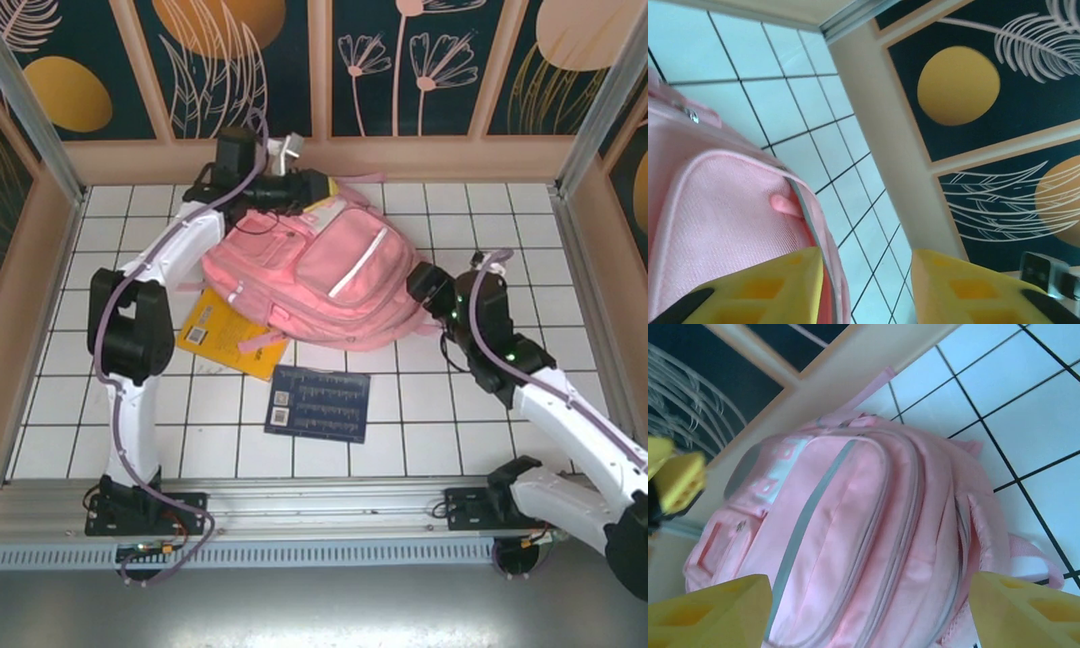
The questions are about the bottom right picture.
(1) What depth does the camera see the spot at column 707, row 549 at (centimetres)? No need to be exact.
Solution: About 39 cm.
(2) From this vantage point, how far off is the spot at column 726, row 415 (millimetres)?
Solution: About 549 mm.
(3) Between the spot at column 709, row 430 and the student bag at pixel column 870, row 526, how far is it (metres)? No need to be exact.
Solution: About 0.51 m.
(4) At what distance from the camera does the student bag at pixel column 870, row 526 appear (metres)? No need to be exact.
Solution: About 0.23 m.
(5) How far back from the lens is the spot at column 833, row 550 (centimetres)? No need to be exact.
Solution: About 23 cm.
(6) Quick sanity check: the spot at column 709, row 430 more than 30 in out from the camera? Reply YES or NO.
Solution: NO.
